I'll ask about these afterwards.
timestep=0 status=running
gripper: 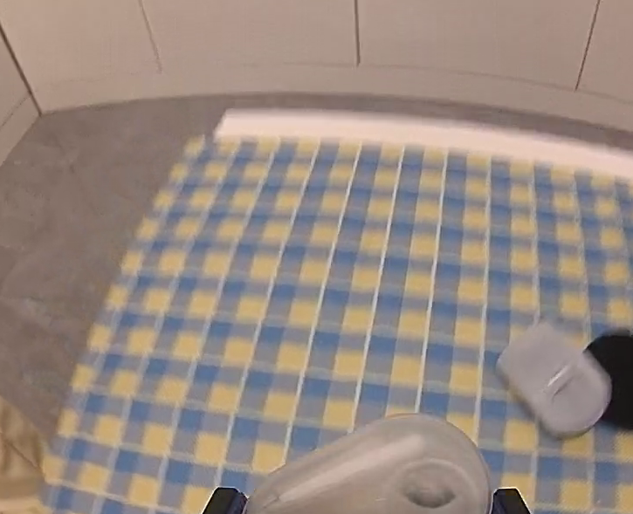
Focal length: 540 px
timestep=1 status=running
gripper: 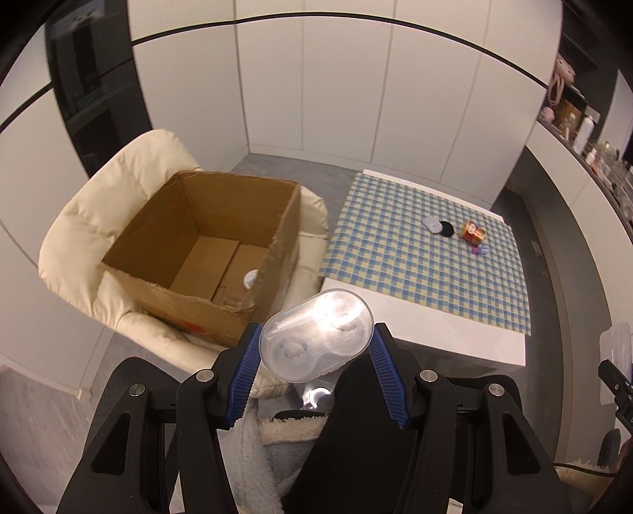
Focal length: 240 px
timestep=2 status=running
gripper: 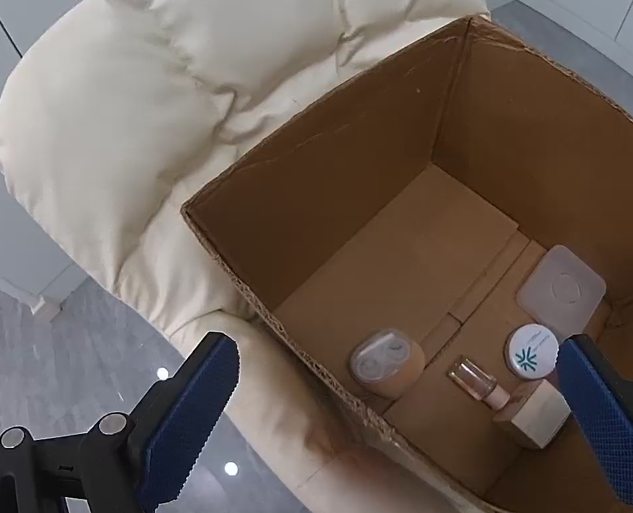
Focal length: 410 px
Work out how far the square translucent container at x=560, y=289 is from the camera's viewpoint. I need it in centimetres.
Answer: It's 36.7 centimetres away.
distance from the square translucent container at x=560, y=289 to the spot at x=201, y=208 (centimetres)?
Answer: roughly 35.1 centimetres
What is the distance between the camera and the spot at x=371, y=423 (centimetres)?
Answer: The depth is 17.2 centimetres.
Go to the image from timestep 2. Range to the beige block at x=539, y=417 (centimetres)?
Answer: Its depth is about 30.1 centimetres.
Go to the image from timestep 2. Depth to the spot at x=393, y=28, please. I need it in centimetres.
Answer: Around 38.1 centimetres.
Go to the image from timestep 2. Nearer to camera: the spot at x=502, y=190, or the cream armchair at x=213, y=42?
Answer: The cream armchair at x=213, y=42 is nearer.
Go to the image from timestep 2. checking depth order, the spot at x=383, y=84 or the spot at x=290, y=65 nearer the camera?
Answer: The spot at x=383, y=84 is nearer the lens.
